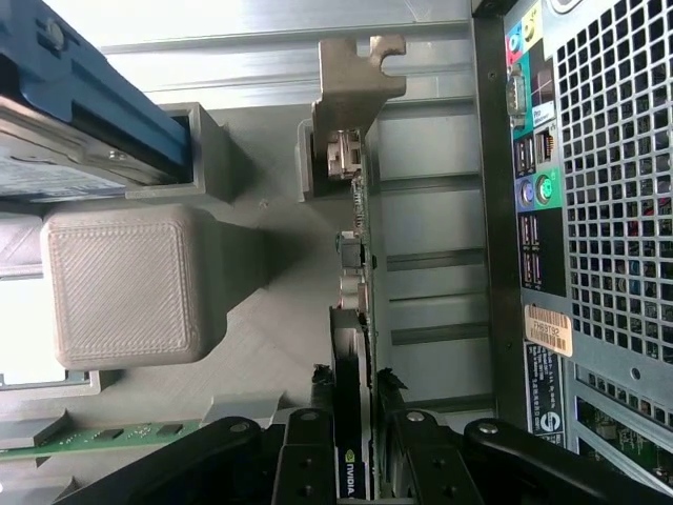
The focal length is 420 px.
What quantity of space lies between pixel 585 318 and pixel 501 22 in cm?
14.3

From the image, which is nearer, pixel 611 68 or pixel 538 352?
pixel 611 68

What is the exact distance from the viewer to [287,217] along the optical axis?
8.36 inches

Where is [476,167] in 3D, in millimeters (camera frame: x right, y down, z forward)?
(75, -47, 219)

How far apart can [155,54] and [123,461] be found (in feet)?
0.69

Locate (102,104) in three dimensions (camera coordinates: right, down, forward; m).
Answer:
(-0.060, -0.039, 0.105)

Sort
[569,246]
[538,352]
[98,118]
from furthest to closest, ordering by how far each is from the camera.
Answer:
1. [538,352]
2. [569,246]
3. [98,118]

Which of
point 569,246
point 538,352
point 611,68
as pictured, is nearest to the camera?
point 611,68

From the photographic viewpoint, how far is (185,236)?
0.07 m

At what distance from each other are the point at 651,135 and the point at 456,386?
0.493 ft

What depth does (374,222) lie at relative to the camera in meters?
0.22

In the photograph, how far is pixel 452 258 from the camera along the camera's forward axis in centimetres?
22.1

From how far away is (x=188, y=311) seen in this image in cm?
7.2

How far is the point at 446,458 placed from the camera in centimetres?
8.4

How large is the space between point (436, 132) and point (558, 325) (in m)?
0.11

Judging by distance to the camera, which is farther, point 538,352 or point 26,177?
point 538,352

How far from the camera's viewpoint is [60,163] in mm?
124

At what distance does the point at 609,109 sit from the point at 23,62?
6.29 inches

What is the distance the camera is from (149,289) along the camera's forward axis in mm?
71

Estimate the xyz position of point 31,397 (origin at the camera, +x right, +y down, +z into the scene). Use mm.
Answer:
(-147, 68, 198)

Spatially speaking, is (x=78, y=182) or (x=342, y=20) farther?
(x=342, y=20)

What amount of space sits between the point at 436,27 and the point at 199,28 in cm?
12.4

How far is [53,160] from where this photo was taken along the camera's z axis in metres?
0.12
